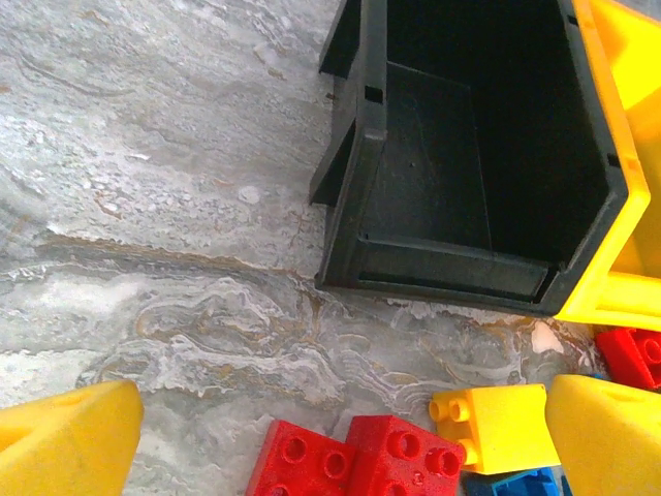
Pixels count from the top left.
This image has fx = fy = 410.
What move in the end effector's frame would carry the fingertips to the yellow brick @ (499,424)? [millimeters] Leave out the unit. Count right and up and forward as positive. 65, -63, 49
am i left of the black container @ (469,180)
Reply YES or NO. YES
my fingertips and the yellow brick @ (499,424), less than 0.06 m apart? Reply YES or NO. NO
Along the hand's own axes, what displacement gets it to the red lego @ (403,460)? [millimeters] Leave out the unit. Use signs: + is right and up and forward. 22, -55, 26
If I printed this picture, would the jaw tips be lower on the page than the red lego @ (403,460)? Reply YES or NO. NO
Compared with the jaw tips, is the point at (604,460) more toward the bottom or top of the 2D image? bottom
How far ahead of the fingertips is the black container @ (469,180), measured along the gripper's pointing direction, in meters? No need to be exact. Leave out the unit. 0.17
